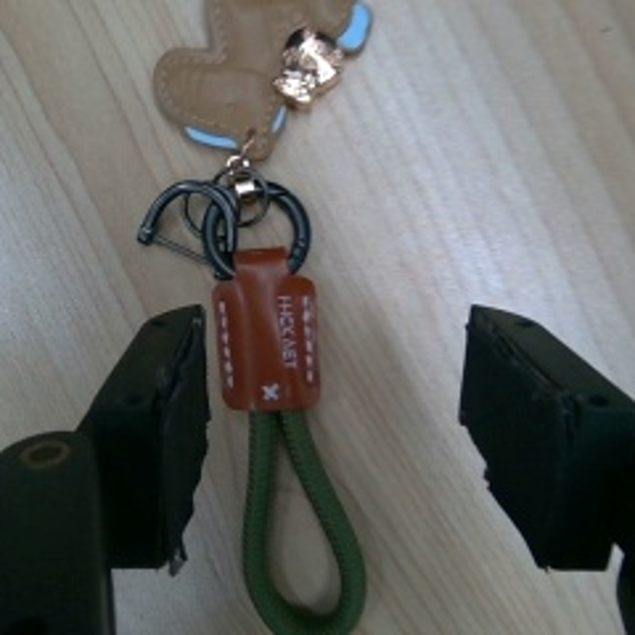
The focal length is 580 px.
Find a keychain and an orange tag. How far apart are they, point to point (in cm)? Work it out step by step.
Keychain: at (231, 85), depth ≈ 14.5 cm
Orange tag: at (263, 300), depth ≈ 13.9 cm
Offset in the image plane ≈ 5.5 cm
Depth offset = 14.5 - 13.9 = 0.6 cm
Straight-line distance = √(offset in the image plane² + depth offset²) = √(5.5² + 0.6²) = 5.5 cm
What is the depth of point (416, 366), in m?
0.150
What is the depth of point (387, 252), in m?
0.148
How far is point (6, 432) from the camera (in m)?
0.156
